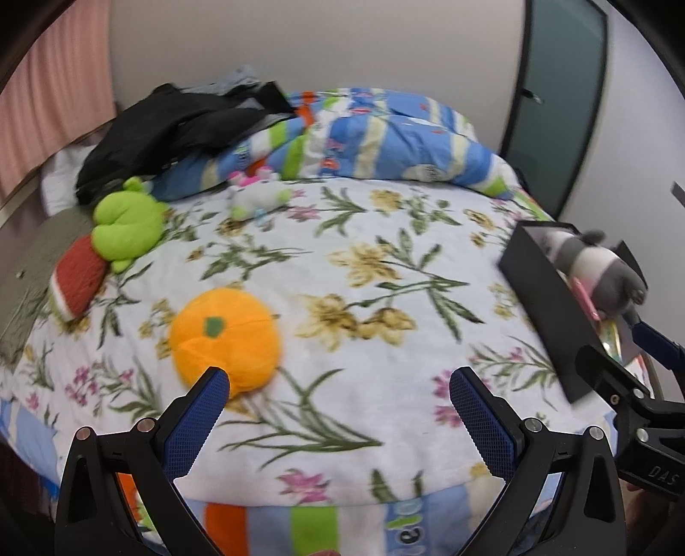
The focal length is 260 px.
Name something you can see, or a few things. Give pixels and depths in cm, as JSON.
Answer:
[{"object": "orange pumpkin plush", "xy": [225, 337], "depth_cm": 27.6}]

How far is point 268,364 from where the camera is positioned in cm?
29.4

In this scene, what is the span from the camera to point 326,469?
0.794ft

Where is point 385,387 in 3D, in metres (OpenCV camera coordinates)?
(0.056, 0.119, 0.311)

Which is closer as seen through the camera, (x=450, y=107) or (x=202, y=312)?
(x=202, y=312)

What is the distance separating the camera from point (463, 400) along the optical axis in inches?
3.76

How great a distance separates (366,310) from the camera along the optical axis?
0.39 m

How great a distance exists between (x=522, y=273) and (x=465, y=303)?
0.14 metres

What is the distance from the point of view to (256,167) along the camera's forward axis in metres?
0.65

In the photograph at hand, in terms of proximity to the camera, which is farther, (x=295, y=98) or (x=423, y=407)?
(x=295, y=98)

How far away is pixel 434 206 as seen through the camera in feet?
2.02

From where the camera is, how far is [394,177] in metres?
0.67

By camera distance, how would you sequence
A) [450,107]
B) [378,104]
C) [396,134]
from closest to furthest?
[396,134] < [378,104] < [450,107]

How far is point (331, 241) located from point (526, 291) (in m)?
0.38

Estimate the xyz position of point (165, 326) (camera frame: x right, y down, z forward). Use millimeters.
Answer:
(-282, 55, 355)

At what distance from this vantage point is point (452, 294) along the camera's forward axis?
0.42m

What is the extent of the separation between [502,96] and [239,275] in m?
1.58

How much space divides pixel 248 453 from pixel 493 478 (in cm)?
29.5
